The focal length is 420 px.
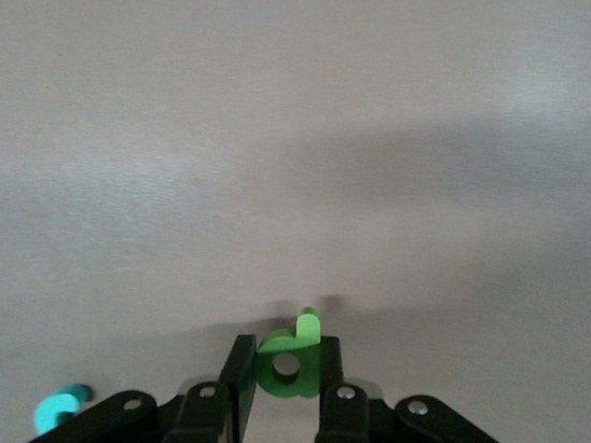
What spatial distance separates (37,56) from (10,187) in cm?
5.4

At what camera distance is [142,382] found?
0.180m

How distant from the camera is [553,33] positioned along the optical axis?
0.153m

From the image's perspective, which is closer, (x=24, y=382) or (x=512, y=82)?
(x=512, y=82)

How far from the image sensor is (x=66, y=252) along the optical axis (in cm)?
17.6

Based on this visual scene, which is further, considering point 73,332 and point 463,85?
point 73,332

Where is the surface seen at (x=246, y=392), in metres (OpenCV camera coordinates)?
(-0.016, 0.057, 0.140)

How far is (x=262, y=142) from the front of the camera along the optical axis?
0.542 ft

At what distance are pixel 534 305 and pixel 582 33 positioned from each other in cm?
10.7

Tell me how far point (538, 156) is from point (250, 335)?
13.2cm

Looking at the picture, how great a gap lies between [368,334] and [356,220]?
48 millimetres

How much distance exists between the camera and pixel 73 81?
6.59 inches

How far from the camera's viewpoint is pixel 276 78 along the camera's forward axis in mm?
162

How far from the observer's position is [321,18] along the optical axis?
0.519ft

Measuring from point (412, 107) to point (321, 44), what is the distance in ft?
0.140

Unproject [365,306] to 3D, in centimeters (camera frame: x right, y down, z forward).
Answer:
(2.8, 3.5, 17.0)

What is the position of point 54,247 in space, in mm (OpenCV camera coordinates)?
(-99, 11, 176)

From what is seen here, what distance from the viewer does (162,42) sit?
16.3 cm

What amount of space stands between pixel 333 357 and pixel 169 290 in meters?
0.074

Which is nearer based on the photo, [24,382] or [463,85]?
[463,85]

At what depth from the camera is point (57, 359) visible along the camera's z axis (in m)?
0.182
